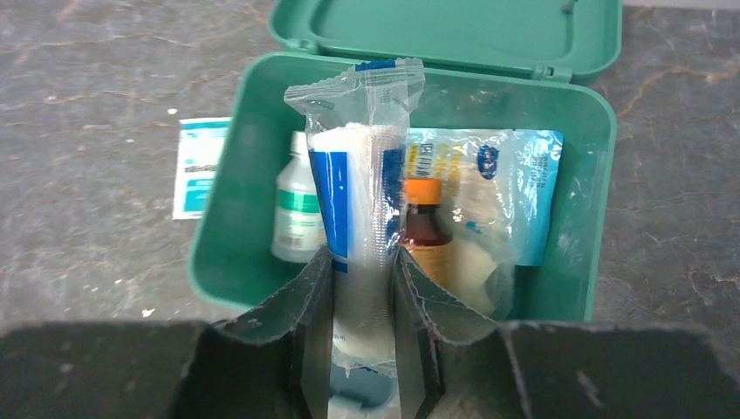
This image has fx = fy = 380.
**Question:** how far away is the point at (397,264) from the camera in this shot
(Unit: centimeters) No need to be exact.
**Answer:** 12

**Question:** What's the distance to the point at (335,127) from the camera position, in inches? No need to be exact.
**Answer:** 5

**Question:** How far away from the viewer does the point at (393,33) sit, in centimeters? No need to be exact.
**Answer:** 26

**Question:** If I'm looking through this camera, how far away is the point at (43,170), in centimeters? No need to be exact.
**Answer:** 41

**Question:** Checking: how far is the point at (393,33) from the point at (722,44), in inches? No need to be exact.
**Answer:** 11

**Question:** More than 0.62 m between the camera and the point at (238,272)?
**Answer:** no

